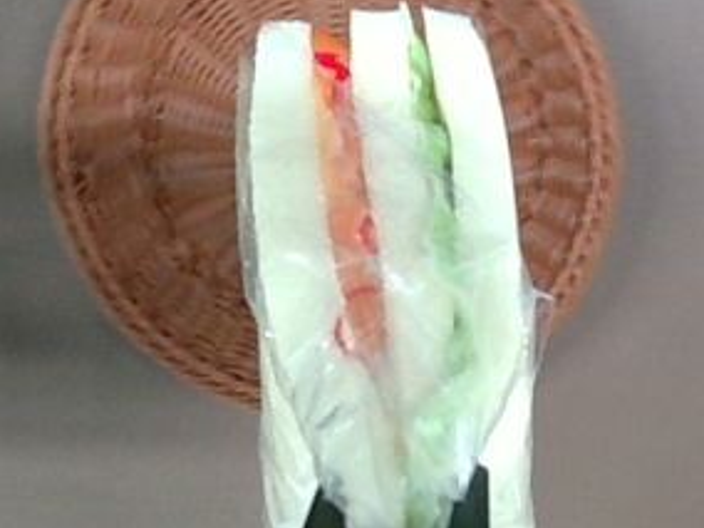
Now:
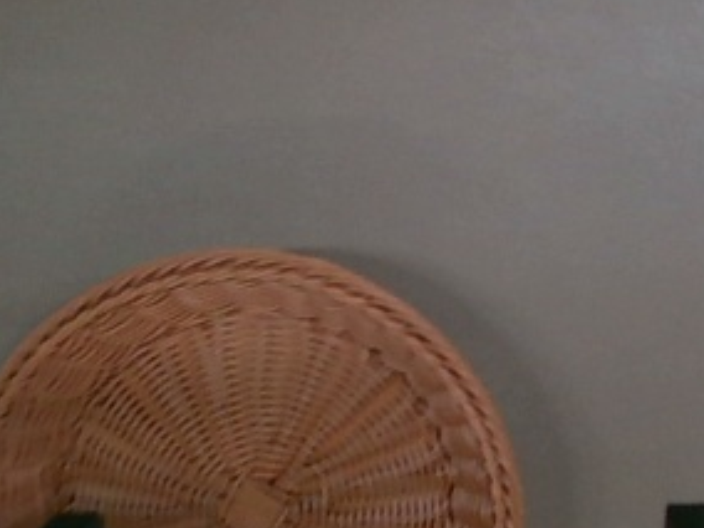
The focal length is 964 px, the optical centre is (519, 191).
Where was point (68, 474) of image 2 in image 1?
[158, 84]
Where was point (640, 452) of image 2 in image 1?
out of view
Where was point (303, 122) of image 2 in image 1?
out of view
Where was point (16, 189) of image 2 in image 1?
out of view
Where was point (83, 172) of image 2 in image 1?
out of view
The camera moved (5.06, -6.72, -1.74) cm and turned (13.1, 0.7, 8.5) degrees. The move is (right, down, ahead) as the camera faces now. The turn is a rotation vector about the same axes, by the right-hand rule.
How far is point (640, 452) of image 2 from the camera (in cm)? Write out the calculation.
Match in image 1: out of view, so can't triangulate
Estimated depth ≈ 56.2 cm
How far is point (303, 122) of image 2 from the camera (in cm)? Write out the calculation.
Match in image 1: out of view, so can't triangulate
Estimated depth ≈ 54.4 cm
